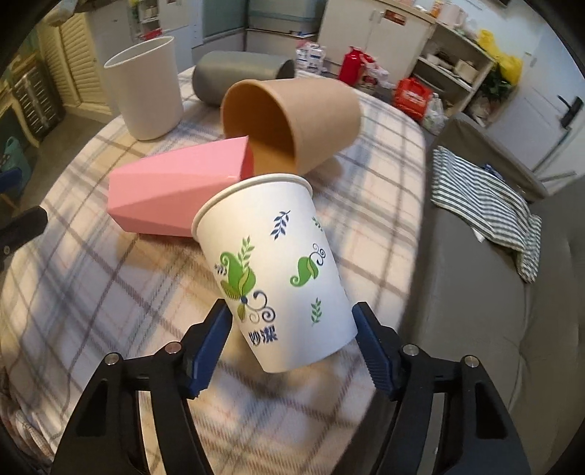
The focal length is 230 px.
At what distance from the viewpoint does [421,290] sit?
431mm

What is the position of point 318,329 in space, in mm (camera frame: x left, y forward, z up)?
(-11, 90, -36)

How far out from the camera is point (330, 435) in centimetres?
11.1

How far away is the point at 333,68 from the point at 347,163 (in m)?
1.688

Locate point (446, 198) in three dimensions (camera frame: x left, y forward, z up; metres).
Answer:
(-0.419, 0.499, 0.127)

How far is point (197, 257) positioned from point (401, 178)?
0.209 m

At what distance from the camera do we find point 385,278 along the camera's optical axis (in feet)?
0.535

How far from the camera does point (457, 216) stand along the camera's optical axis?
1.603 feet

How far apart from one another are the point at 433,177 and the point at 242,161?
67.9 centimetres

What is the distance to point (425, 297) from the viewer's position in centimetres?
40.8

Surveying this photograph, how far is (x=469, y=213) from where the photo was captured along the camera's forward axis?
18.95 inches

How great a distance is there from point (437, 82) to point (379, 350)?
1.970 m

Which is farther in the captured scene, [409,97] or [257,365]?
[409,97]

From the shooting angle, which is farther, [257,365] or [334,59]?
[334,59]

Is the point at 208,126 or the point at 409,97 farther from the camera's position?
the point at 409,97

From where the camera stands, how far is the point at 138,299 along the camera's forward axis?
130 mm

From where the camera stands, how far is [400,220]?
18.8cm
